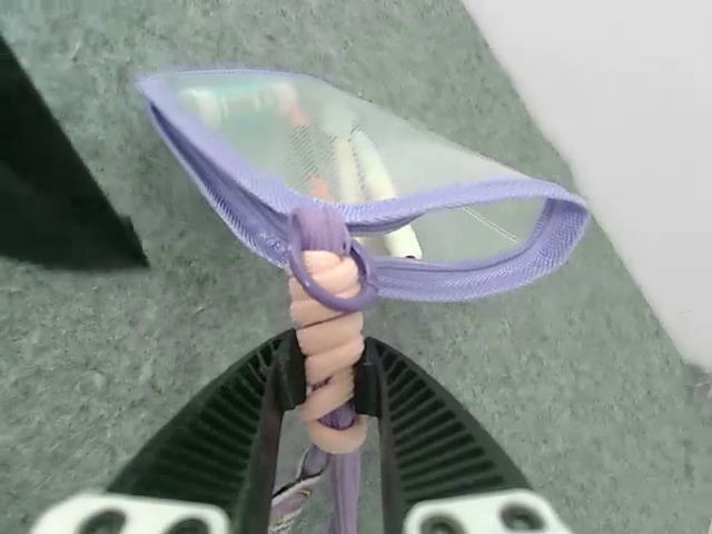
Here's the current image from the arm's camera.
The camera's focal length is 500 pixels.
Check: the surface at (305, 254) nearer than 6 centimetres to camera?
no
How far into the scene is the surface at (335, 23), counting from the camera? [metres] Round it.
approx. 0.36 metres
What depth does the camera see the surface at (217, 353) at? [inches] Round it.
approx. 11 inches
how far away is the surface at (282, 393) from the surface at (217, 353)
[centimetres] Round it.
approx. 18 centimetres
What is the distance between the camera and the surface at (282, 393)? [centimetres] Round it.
approx. 11 centimetres
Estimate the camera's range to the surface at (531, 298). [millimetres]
approx. 432 millimetres
